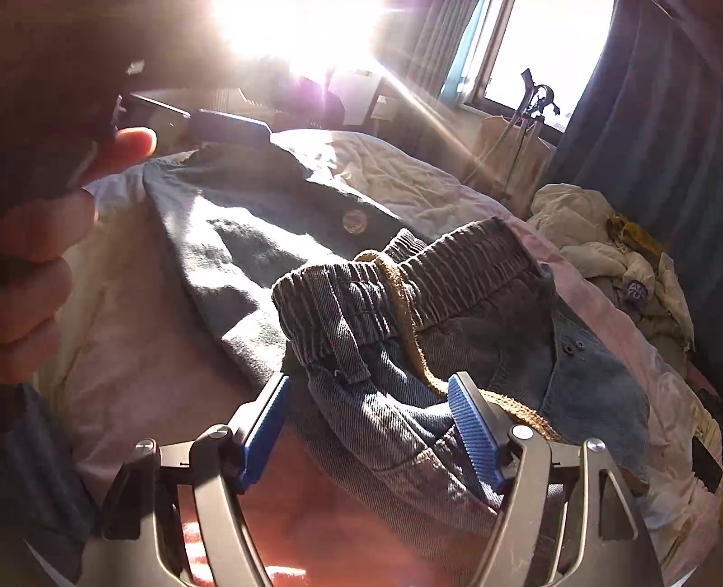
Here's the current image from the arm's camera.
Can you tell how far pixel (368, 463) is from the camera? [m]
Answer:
About 0.102 m
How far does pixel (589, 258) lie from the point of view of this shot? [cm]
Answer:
About 66.0 cm
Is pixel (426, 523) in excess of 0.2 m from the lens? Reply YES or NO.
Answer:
NO
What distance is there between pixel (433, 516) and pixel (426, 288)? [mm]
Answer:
About 130 mm
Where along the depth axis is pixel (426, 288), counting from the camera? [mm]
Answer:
About 172 mm
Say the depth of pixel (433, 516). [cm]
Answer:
About 9.0 cm
